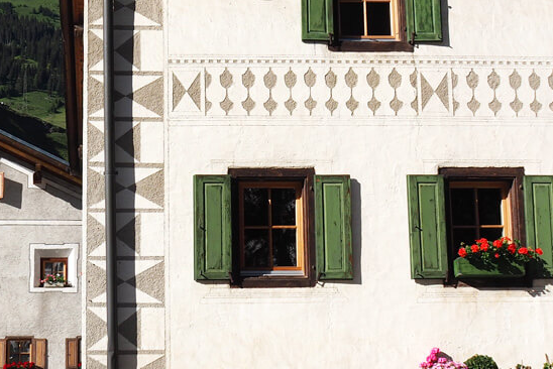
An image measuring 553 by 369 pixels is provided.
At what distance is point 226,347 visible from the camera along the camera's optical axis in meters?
9.27

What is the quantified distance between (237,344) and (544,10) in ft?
15.7

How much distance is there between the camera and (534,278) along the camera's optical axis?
32.4 ft

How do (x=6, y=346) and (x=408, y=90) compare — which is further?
(x=6, y=346)

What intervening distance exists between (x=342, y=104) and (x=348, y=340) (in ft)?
7.81

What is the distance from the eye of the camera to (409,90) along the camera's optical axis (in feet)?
32.8

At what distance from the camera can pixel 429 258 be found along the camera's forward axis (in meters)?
9.64

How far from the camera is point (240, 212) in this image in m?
9.55

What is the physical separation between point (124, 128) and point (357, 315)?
296 centimetres

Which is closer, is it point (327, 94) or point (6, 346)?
point (327, 94)

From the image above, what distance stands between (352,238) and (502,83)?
7.57ft

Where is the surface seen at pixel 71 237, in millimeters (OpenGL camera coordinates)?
(-5001, -1299, -22719)

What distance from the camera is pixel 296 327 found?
30.8 feet

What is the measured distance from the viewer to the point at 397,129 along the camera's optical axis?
9.89 metres

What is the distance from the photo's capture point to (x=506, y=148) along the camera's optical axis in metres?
10.1

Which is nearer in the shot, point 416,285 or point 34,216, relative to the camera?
point 416,285

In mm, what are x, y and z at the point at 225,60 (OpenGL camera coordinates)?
(-524, 1267, -9703)

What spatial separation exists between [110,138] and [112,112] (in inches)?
12.4

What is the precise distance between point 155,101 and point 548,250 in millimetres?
4195

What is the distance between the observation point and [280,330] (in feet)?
30.7

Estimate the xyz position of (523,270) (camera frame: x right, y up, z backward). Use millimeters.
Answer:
(2407, -850, -9727)
